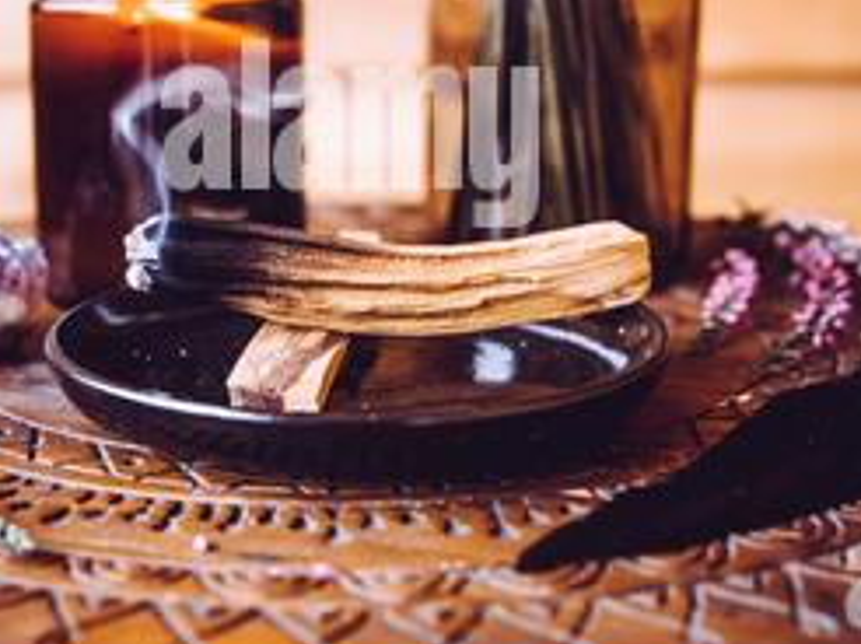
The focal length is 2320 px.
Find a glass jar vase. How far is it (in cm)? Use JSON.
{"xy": [565, 15], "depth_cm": 63.2}
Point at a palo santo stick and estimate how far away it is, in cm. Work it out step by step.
Pixel: (400, 278)
Edge pixels: (134, 271), (649, 281)
Apparent size = sqrt((649 - 134)**2 + (281 - 271)**2) = 515 px
Physical size ~ 12.4 cm
Distance from the camera = focal length * physical size / apparent size = 2320 * 12.4 / 515 = 55.9 cm
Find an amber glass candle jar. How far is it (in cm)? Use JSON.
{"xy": [159, 99], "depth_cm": 62.1}
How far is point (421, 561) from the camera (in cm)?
48.6
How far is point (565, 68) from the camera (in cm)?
63.3
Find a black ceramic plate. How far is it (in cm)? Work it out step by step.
Pixel: (369, 397)
Edge pixels: (61, 376), (635, 390)
Apparent size = sqrt((635 - 61)**2 + (390 - 376)**2) = 574 px
Physical size ~ 13.7 cm
Distance from the camera = focal length * physical size / apparent size = 2320 * 13.7 / 574 = 55.4 cm
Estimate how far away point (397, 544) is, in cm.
49.4
